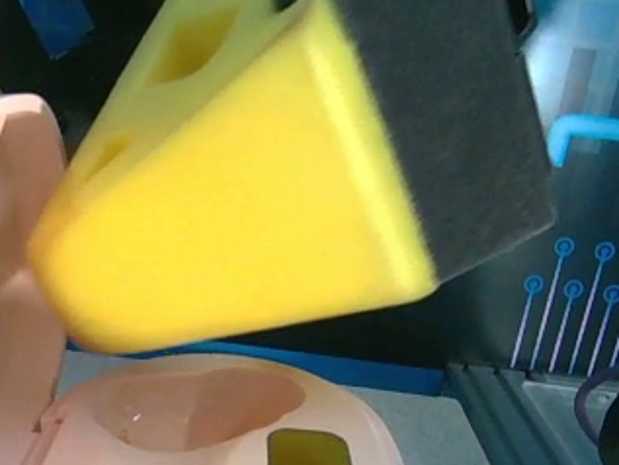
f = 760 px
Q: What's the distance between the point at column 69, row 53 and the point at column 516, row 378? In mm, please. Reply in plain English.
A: About 631 mm, straight-line.
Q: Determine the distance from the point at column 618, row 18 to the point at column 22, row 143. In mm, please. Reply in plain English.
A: 675 mm
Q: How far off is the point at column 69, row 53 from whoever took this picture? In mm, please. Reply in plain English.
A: 174 mm, roughly.
